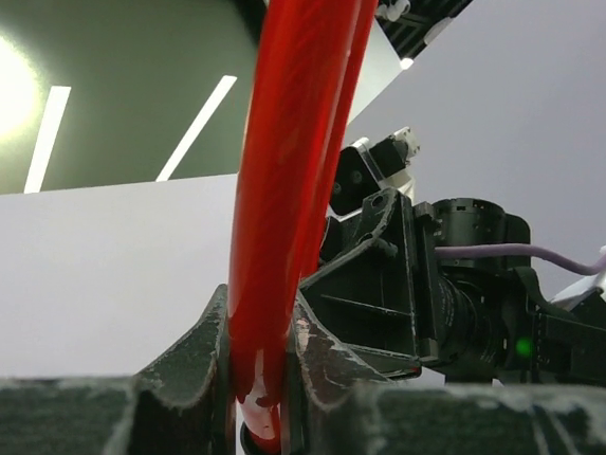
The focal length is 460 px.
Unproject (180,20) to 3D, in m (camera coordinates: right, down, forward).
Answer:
(-0.427, -0.716, 1.562)

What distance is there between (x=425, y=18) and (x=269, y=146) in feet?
9.980

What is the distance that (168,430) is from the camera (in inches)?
1.55

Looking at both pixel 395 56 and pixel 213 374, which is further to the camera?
pixel 395 56

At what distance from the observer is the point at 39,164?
1.042m

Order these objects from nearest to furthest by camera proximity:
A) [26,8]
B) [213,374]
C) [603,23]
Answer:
1. [213,374]
2. [603,23]
3. [26,8]

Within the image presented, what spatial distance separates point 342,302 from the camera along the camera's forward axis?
21.3cm

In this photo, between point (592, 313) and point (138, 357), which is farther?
point (138, 357)

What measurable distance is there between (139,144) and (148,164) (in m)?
0.065

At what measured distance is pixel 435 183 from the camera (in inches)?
38.27

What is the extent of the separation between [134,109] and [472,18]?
0.890m

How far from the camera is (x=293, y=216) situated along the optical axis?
85 mm

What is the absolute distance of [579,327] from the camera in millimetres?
293

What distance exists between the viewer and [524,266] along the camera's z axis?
326 millimetres

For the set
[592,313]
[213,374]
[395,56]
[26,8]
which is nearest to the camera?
[213,374]

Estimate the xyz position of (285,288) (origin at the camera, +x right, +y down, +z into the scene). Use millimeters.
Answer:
(-4, 12, 93)

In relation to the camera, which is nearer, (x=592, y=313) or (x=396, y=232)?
(x=396, y=232)

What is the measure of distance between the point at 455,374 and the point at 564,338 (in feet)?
0.223

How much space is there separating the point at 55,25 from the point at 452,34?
1065 mm

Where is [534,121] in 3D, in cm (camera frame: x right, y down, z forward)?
(39.8, -18.3, 82.3)

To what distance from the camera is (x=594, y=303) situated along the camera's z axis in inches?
12.59

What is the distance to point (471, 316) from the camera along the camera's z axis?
287 mm

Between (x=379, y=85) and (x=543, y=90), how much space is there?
54.57 inches
